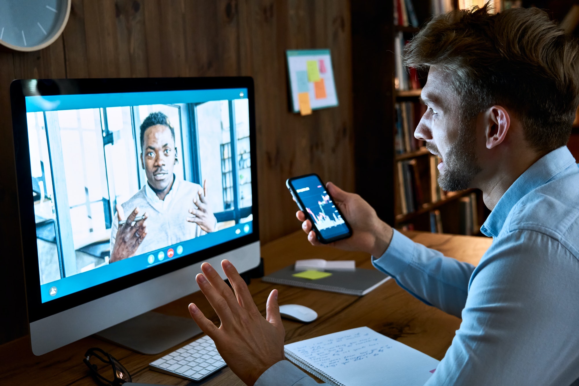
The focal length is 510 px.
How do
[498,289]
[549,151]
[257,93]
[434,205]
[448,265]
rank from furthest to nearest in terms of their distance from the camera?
[434,205]
[257,93]
[448,265]
[549,151]
[498,289]

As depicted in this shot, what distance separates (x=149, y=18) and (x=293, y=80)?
696 mm

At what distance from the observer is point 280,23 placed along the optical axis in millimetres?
1888

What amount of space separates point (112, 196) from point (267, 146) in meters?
0.98

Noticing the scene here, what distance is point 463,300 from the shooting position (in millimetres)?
1155

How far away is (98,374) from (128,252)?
0.22m

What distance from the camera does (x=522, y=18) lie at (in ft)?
2.88

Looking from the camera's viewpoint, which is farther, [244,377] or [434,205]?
[434,205]

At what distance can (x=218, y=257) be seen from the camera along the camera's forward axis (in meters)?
1.18

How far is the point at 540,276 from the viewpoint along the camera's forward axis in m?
0.67

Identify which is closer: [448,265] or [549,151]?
[549,151]

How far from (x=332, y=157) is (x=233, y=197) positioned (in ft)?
3.72

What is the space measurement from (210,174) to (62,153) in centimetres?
36

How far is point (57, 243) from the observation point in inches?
33.6

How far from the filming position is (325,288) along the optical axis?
4.38 ft

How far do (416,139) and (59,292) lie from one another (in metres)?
2.12

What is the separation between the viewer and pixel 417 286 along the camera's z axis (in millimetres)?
1194

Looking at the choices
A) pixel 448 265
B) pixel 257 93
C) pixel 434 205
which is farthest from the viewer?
pixel 434 205

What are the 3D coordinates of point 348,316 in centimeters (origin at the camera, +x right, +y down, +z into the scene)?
(14, 28, 117)

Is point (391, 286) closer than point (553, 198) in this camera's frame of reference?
No

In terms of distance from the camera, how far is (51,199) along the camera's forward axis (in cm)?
84

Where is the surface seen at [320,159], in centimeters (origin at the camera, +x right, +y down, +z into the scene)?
(14, -14, 220)

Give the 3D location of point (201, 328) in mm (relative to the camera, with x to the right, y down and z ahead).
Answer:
(-133, 206, 771)
